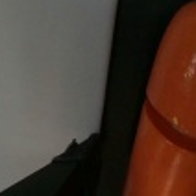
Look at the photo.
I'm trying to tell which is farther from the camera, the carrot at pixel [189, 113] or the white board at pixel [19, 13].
white board
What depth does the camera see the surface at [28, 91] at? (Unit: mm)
146
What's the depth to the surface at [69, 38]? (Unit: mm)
134
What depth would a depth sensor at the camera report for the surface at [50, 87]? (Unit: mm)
143
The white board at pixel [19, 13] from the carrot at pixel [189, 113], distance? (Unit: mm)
81
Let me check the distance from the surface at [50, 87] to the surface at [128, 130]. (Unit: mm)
41
